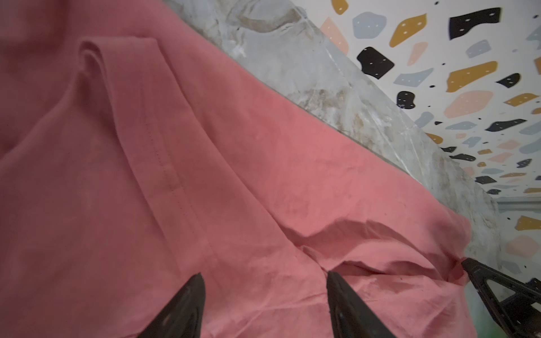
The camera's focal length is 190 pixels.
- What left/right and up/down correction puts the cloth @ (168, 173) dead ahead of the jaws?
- 6.5 centimeters left; 3.3 centimeters up
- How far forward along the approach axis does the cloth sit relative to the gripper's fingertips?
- 5.5 centimeters
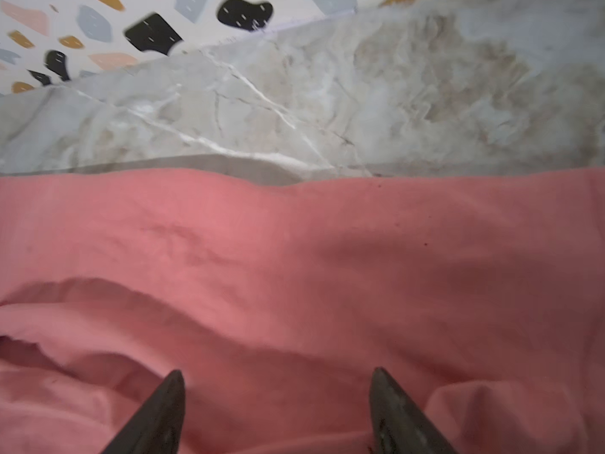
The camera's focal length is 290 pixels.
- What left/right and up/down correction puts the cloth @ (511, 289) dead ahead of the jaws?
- 9.0 centimeters right; 1.6 centimeters up
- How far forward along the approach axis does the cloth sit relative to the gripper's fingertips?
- 2.4 centimeters
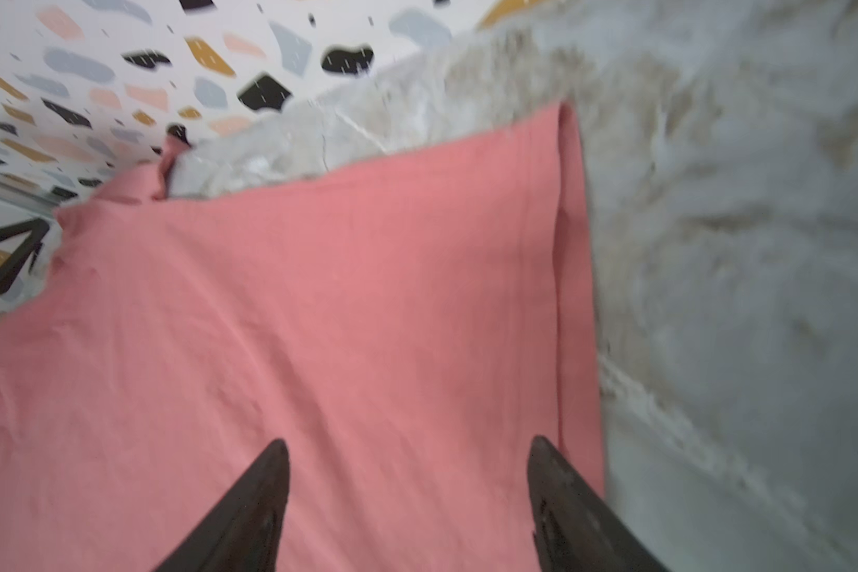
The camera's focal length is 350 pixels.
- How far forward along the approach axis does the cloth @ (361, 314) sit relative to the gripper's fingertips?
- 9.8 centimeters
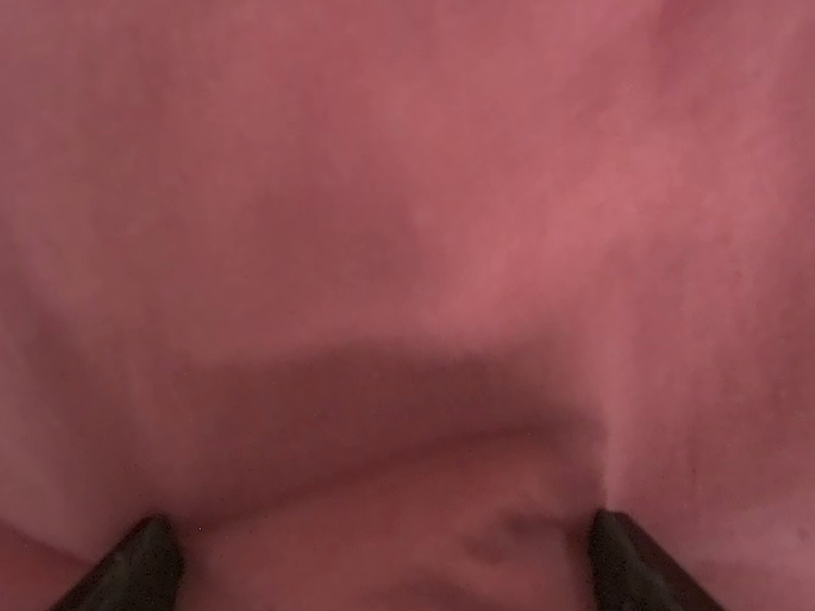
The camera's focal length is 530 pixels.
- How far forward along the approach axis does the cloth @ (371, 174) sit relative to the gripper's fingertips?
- 2.0 centimeters
